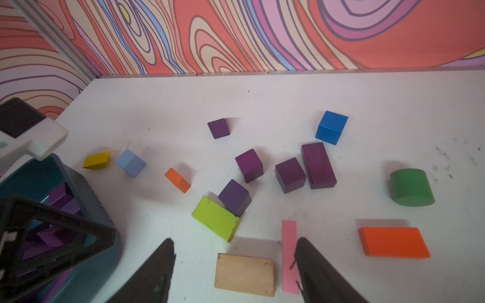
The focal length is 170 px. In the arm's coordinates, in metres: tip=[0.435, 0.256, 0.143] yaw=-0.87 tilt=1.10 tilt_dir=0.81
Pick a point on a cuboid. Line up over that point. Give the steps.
Cuboid: pixel (318, 165)
Spot straight below the gripper: (254, 264)
Gap right in the picture ≈ 0.092 m
Gap up in the picture ≈ 0.107 m
Picture right, in the arm's axes = (cos(yaw), sin(yaw)) = (cos(-0.87), sin(-0.87)) = (0.645, -0.764)
Picture up, in the arm's axes = (-sin(yaw), cos(yaw)) = (0.764, 0.645)
Move = gap right · picture right + gap up · picture up = 0.092 · (0.645, -0.764) + 0.107 · (0.764, 0.645) = (0.141, -0.001) m
Target = tip + move = (0.435, 0.256) + (0.141, -0.001) = (0.576, 0.255) m
Length of the move = √(0.141² + (-0.001)²) = 0.141 m
Already lined up (within 0.02 m)? 0.141 ≥ 0.02, so no
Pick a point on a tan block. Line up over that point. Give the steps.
Tan block: pixel (245, 274)
Spot straight below the gripper: (254, 264)
Gap right in the picture ≈ -0.009 m
Gap up in the picture ≈ -0.008 m
Picture right, in the arm's axes = (cos(yaw), sin(yaw)) = (cos(-0.87), sin(-0.87)) = (0.645, -0.764)
Picture up, in the arm's axes = (-sin(yaw), cos(yaw)) = (0.764, 0.645)
Move = gap right · picture right + gap up · picture up = -0.009 · (0.645, -0.764) + (-0.008) · (0.764, 0.645) = (-0.012, 0.002) m
Target = tip + move = (0.435, 0.256) + (-0.012, 0.002) = (0.423, 0.258) m
Length of the move = √((-0.012)² + 0.002²) = 0.012 m
Already lined up (within 0.02 m)? 0.012 < 0.02, so yes
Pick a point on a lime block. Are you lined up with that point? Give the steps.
Lime block: pixel (216, 218)
Spot straight below the gripper: (254, 264)
Gap right in the picture ≈ -0.050 m
Gap up in the picture ≈ 0.050 m
Picture right, in the arm's axes = (cos(yaw), sin(yaw)) = (cos(-0.87), sin(-0.87)) = (0.645, -0.764)
Picture up, in the arm's axes = (-sin(yaw), cos(yaw)) = (0.764, 0.645)
Move = gap right · picture right + gap up · picture up = -0.050 · (0.645, -0.764) + 0.050 · (0.764, 0.645) = (0.006, 0.070) m
Target = tip + move = (0.435, 0.256) + (0.006, 0.070) = (0.441, 0.326) m
Length of the move = √(0.006² + 0.070²) = 0.070 m
Lined up (within 0.02 m)? 0.070 ≥ 0.02, so no
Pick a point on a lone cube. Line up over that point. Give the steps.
Lone cube: pixel (218, 127)
Spot straight below the gripper: (254, 264)
Gap right in the picture ≈ -0.052 m
Gap up in the picture ≈ 0.188 m
Picture right, in the arm's axes = (cos(yaw), sin(yaw)) = (cos(-0.87), sin(-0.87)) = (0.645, -0.764)
Picture up, in the arm's axes = (-sin(yaw), cos(yaw)) = (0.764, 0.645)
Move = gap right · picture right + gap up · picture up = -0.052 · (0.645, -0.764) + 0.188 · (0.764, 0.645) = (0.110, 0.161) m
Target = tip + move = (0.435, 0.256) + (0.110, 0.161) = (0.545, 0.417) m
Length of the move = √(0.110² + 0.161²) = 0.195 m
Already lined up (within 0.02 m)? 0.195 ≥ 0.02, so no
